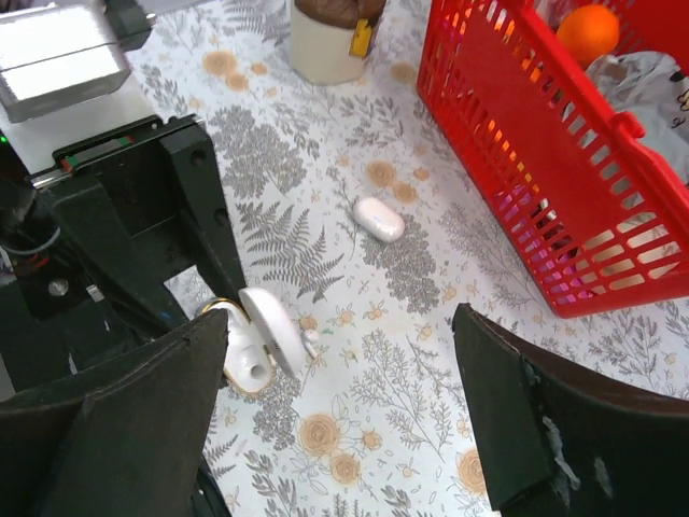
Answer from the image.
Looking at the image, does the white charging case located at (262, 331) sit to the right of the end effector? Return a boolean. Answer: false
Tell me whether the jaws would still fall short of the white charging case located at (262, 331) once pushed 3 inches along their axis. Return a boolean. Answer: false
